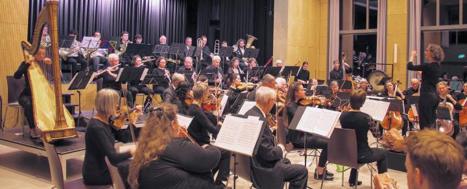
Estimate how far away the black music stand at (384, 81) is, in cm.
982.8
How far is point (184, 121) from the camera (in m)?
3.969
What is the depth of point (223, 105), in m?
5.793
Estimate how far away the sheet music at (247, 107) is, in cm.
503.9
